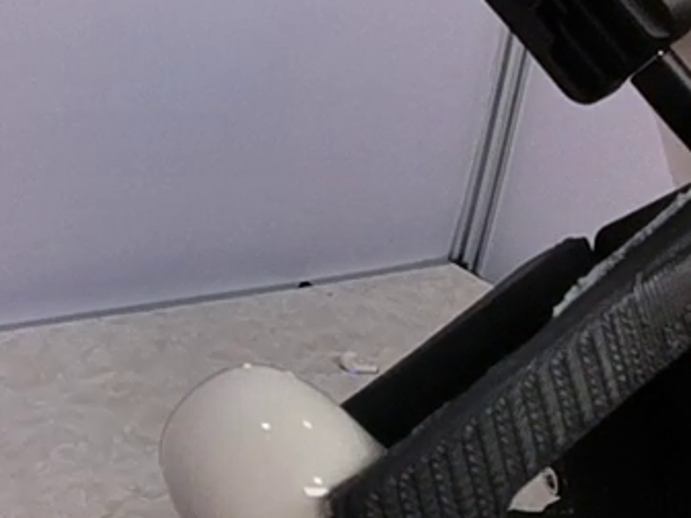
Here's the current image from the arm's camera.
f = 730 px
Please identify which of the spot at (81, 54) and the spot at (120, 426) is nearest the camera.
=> the spot at (120, 426)
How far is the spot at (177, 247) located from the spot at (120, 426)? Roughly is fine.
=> 23cm
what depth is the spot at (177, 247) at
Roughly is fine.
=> 64cm
